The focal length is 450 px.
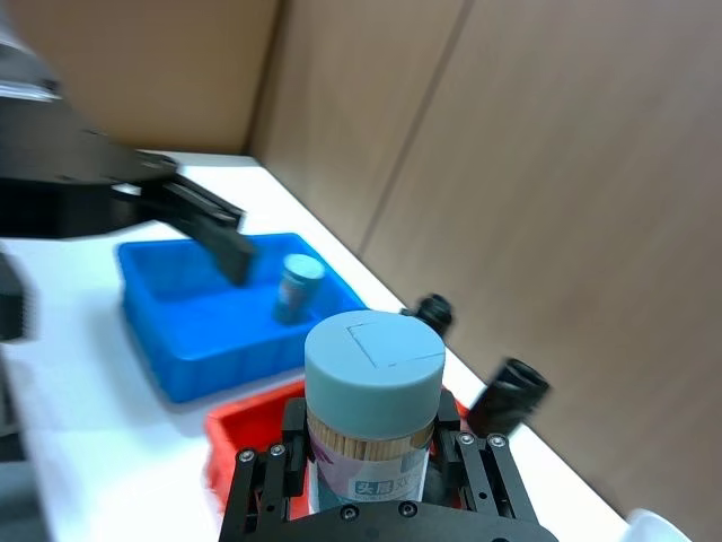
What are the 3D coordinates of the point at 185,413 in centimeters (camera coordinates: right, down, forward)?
(-16.1, 13.2, 41.2)

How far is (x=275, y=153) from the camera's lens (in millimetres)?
887

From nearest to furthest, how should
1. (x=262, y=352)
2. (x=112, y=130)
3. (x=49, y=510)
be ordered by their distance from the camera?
1. (x=49, y=510)
2. (x=262, y=352)
3. (x=112, y=130)

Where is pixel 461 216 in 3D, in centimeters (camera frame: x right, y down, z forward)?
(14.2, -7.6, 61.1)

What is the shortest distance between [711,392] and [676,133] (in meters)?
0.255

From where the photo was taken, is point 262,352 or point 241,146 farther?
point 241,146

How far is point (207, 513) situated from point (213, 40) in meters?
0.741

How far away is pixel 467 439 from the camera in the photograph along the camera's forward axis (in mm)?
139

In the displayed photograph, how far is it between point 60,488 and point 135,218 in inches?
10.31

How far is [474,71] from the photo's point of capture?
0.569 meters

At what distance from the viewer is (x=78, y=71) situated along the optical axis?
0.674 metres

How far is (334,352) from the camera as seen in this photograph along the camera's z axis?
13.6 centimetres

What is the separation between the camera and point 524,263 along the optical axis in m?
0.555

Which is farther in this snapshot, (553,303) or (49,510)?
(553,303)

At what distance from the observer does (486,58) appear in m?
0.554

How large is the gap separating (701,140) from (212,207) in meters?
0.454

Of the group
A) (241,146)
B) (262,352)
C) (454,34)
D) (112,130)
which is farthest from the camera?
(241,146)

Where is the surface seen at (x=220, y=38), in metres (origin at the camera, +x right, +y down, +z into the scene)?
(-0.243, -0.409, 0.775)

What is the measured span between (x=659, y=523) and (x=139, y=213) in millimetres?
443

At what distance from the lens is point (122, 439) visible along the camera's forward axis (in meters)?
0.374

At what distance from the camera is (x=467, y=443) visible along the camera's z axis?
13.8 centimetres

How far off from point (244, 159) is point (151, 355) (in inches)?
22.94

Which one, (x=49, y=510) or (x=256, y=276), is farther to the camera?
(x=256, y=276)
